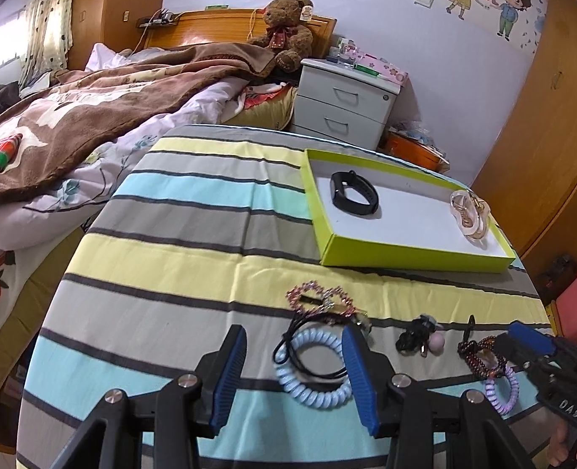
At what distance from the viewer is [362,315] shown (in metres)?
0.174

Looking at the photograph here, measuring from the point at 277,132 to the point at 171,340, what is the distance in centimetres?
34.6

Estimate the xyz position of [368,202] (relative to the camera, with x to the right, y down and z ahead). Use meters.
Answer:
(0.092, -0.039, 0.290)

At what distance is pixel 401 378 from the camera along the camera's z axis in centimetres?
7.1

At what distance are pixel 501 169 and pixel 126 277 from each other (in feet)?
4.574

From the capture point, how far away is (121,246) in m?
0.185

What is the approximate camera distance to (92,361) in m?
0.116

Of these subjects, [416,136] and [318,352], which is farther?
[416,136]

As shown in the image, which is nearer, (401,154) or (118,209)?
(118,209)

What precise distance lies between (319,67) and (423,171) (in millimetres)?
713

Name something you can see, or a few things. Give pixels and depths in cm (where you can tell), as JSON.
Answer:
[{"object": "lime-green tray", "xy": [414, 262], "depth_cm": 21.7}, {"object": "purple coil hair tie", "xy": [502, 389]}, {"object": "teddy bear", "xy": [285, 28]}, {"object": "brown blanket", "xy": [65, 113]}, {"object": "white nightstand", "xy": [342, 100], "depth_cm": 92.8}, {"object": "light-blue coil hair tie", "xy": [314, 389]}]

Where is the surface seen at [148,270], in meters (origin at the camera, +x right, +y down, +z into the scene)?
(-0.107, 0.024, 0.175)

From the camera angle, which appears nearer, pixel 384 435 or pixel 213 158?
pixel 384 435

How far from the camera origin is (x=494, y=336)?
0.566 feet

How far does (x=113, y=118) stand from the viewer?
1.523 feet

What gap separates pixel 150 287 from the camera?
0.166 m

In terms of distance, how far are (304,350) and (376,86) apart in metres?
0.997

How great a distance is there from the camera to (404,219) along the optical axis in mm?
286
